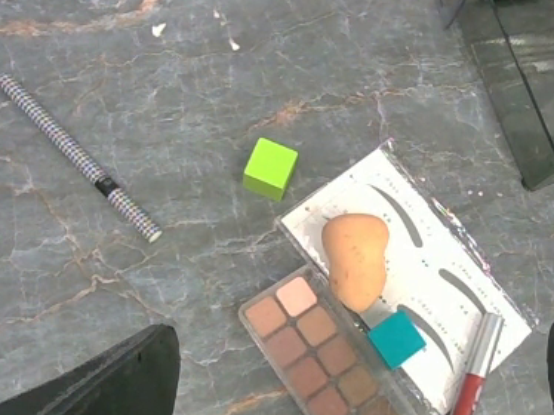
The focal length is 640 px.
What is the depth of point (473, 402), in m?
0.37
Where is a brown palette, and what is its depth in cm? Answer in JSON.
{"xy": [329, 368], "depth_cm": 36.6}
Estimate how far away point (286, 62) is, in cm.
41.4
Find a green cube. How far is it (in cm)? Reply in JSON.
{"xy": [273, 159], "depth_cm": 36.9}
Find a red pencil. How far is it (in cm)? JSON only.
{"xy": [482, 352], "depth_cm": 38.1}
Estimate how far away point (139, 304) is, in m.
0.36
